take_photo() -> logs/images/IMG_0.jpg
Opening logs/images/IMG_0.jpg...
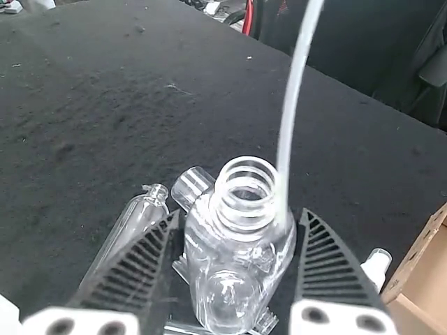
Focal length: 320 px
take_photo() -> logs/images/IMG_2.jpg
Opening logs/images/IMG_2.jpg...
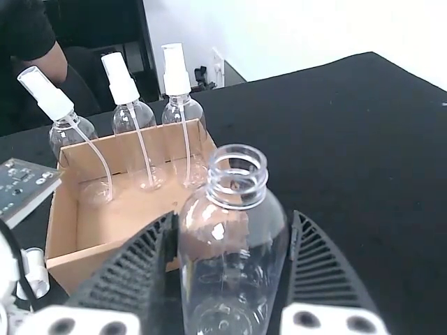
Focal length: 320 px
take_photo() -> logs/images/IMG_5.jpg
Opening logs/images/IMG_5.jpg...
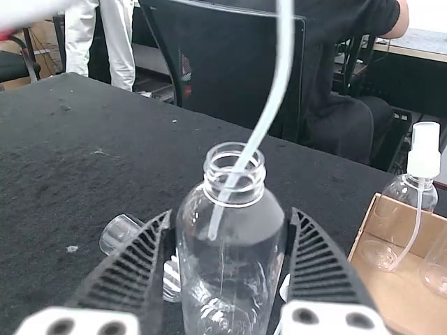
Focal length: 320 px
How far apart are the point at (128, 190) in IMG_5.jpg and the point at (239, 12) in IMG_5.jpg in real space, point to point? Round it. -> 0.45 metres
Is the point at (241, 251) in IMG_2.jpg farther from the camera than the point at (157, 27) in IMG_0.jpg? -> no
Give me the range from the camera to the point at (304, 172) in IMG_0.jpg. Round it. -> 0.35 metres
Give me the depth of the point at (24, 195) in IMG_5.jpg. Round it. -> 0.35 metres
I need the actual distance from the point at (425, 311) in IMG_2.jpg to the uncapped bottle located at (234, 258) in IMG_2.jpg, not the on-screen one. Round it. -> 0.20 metres
